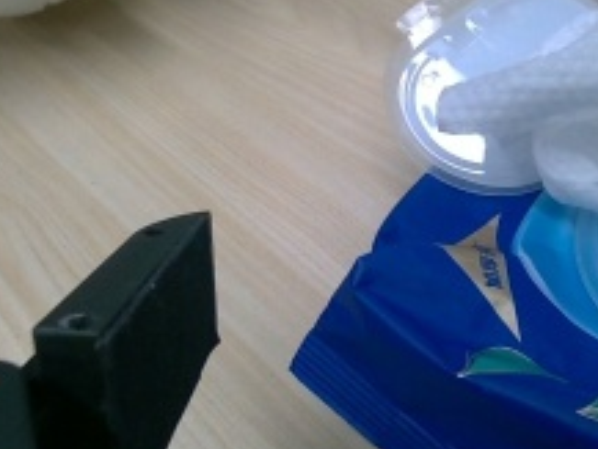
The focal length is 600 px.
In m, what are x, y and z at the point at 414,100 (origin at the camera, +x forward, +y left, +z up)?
(0.172, -0.034, 0.036)

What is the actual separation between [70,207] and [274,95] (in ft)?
0.299

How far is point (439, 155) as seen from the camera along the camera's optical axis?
6.45 inches

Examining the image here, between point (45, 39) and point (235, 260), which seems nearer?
point (235, 260)

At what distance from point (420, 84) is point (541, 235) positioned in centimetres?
5.7

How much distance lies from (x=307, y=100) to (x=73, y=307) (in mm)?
190

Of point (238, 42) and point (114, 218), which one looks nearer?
point (114, 218)

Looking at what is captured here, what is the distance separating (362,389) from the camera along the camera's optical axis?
0.139 metres

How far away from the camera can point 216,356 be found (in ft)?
0.591

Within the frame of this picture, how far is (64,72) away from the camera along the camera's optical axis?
278 mm

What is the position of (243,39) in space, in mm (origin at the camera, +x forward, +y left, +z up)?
(282, 25, 87)

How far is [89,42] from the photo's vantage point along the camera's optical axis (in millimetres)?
293

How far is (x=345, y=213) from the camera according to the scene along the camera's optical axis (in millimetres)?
209

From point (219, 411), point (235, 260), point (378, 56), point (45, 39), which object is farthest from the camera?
point (45, 39)

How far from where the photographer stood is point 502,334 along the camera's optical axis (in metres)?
0.130

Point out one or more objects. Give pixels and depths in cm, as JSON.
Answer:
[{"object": "white wipe", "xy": [588, 81], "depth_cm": 12.7}]

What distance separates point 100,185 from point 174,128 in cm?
3.8

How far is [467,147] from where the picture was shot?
0.535ft
